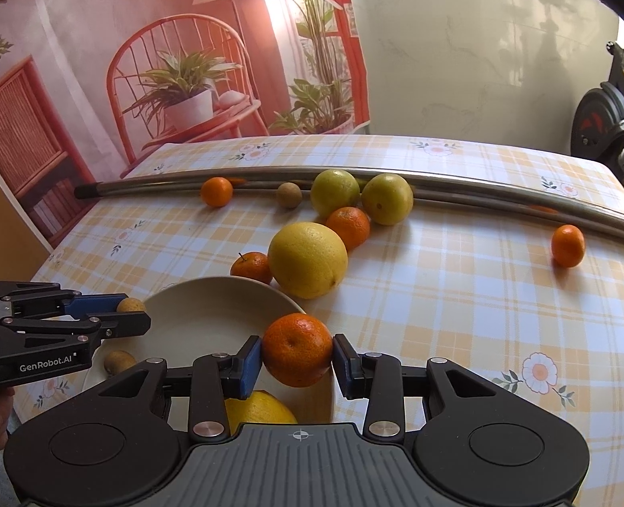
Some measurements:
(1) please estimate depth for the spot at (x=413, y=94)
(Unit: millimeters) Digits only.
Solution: 1128
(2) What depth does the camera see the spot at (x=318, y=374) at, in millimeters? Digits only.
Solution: 119
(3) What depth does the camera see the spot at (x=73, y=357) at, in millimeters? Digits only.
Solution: 118
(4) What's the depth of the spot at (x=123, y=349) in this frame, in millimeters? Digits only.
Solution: 200
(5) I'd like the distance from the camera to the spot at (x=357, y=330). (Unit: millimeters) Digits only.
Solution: 202
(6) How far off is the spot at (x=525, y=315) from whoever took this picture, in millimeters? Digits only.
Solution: 178
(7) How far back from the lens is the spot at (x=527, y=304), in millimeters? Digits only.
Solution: 184
